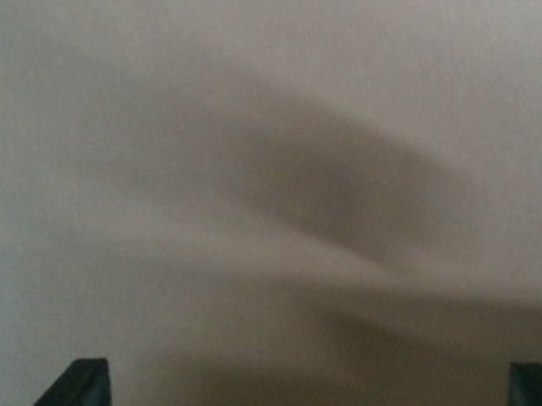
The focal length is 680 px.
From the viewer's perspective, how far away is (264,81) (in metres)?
0.190

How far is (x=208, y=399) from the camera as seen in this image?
0.249 m

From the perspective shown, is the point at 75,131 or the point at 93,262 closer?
the point at 75,131

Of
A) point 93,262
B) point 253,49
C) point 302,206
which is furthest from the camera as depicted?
point 93,262

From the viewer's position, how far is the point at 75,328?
0.243 m

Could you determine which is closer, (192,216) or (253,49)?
(253,49)

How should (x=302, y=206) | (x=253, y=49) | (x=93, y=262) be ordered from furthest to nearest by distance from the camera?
(x=93, y=262) → (x=302, y=206) → (x=253, y=49)

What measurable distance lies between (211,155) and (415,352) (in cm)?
9.4

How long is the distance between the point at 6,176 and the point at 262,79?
8.8 centimetres

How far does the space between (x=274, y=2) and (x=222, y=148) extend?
0.153 ft

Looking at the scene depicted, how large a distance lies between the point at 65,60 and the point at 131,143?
3.0 cm

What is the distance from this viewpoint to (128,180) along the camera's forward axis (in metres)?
0.213

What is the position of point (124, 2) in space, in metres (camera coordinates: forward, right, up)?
(0.186, -0.040, 0.055)

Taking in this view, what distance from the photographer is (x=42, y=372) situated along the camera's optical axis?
0.836ft

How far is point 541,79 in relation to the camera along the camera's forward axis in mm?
176

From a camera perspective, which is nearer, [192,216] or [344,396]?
[192,216]

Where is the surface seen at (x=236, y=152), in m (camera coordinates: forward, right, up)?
(0.202, -0.010, 0.015)

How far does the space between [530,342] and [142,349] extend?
131 millimetres

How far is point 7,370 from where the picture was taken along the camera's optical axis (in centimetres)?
25.7

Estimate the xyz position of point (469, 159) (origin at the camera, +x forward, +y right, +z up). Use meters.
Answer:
(0.190, 0.058, 0.013)

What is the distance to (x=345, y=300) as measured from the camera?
8.66 inches

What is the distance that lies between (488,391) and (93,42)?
168 millimetres

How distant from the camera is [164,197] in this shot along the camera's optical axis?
0.213m
